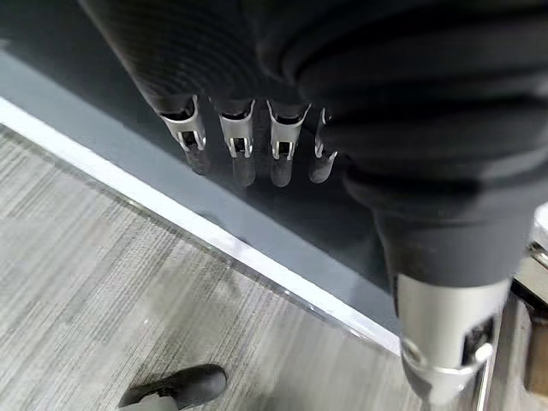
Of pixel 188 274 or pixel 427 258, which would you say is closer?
pixel 427 258

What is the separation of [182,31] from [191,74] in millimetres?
14

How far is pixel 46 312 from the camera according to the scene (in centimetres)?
43.3

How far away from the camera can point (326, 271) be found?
0.435 meters

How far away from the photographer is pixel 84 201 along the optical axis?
47.5 cm

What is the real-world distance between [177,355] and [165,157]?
1.140 feet

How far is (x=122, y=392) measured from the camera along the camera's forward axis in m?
0.449

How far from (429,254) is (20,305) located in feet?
1.931

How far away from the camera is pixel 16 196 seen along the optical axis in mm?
444

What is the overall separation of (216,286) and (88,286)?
21.2cm

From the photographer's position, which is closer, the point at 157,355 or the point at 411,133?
the point at 411,133

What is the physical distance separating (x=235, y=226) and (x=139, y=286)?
0.227 metres

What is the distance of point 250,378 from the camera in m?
0.510

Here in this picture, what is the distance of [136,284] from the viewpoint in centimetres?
48.0

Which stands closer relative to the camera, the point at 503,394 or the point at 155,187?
the point at 155,187

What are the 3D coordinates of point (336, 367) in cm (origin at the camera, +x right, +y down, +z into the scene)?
(11.8, 30.6, 55.9)

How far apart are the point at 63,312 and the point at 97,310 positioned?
4.8 centimetres

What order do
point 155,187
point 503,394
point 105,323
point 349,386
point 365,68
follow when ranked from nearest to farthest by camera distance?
point 365,68 → point 155,187 → point 105,323 → point 349,386 → point 503,394

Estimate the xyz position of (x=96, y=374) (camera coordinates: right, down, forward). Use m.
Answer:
(-0.303, 0.253, 0.441)

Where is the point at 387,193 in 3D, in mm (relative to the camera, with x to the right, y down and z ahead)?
(24, -6, 60)

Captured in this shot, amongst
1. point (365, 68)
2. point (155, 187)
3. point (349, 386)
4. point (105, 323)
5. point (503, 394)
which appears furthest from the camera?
point (503, 394)

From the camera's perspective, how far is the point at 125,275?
477 mm

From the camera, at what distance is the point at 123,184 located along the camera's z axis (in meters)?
0.369
